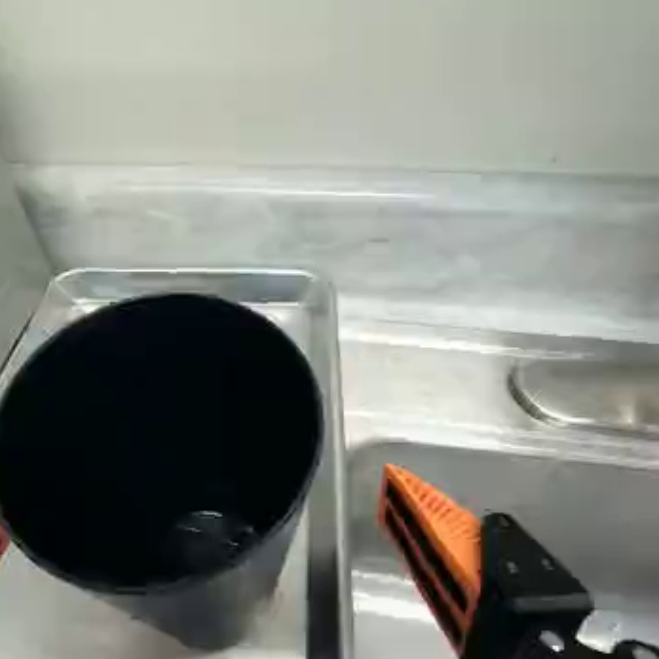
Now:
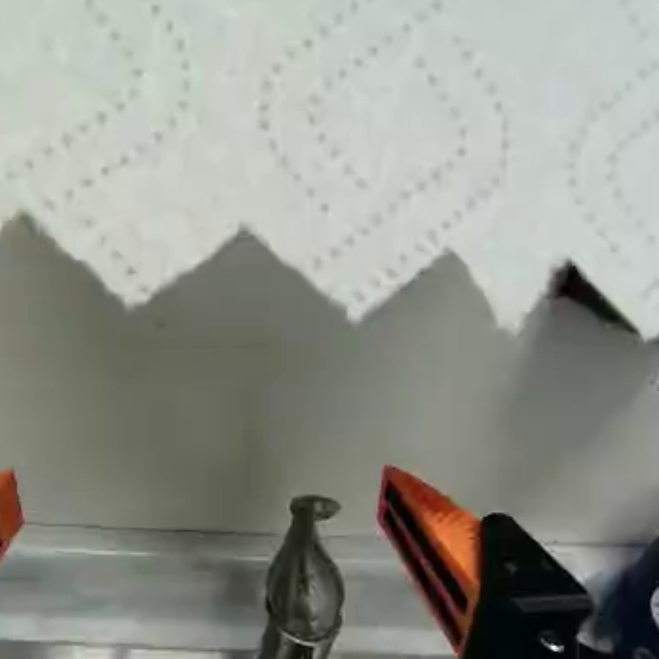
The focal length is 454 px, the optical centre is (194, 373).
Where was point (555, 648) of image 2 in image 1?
on the gripper
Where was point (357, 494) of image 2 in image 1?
out of view
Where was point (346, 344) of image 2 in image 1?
out of view
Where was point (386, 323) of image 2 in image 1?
out of view
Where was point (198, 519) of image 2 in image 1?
out of view
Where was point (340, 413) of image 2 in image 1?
out of view
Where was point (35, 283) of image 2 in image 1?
out of view
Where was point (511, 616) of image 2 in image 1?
on the gripper
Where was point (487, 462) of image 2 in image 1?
out of view
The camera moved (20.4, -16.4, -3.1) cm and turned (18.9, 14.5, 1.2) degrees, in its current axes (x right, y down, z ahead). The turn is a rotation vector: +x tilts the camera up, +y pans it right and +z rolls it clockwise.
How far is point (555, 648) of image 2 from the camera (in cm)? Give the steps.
In image 1: it moves with the camera, so can't triangulate
Depth by eye ≈ 10.2 cm
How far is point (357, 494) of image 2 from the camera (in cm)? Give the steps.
In image 1: out of view, so can't triangulate
Depth by eye ≈ 38.0 cm
